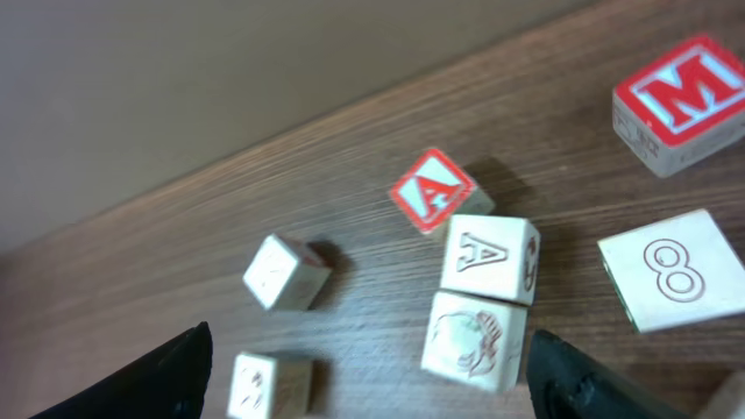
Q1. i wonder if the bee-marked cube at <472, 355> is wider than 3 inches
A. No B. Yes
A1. A

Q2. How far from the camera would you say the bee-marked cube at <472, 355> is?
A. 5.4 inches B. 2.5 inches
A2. A

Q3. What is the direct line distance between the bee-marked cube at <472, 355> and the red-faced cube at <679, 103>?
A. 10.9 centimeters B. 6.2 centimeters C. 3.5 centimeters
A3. A

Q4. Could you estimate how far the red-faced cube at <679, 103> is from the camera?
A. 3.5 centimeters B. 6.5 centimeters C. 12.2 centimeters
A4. C

